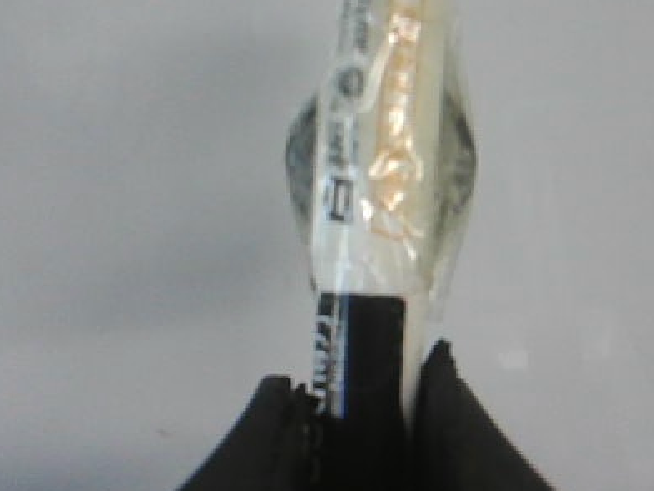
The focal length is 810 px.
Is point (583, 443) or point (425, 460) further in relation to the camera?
point (583, 443)

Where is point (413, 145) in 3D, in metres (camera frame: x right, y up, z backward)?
(0.012, 0.013, -0.108)

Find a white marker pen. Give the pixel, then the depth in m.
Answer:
[380, 185], 0.108 m

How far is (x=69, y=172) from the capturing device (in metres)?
0.21

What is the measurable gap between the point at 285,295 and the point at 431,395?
0.407 feet

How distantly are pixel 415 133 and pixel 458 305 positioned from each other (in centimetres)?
13.7

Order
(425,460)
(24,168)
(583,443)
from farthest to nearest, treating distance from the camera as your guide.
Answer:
(583,443)
(24,168)
(425,460)

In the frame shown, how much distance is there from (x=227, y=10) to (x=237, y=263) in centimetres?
6.7

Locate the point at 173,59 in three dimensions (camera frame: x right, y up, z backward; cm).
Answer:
(-3.7, 4.5, -20.1)

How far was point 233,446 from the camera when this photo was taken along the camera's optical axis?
98mm

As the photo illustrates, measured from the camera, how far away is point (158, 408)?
242 mm

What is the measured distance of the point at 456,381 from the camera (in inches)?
4.44

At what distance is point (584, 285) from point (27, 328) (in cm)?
15.9

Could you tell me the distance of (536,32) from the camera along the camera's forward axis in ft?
0.68

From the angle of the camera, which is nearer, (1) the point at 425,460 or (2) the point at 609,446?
(1) the point at 425,460

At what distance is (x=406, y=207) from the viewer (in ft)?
0.35

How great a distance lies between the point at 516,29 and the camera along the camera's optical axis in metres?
0.21

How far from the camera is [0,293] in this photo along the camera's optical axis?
0.727 ft
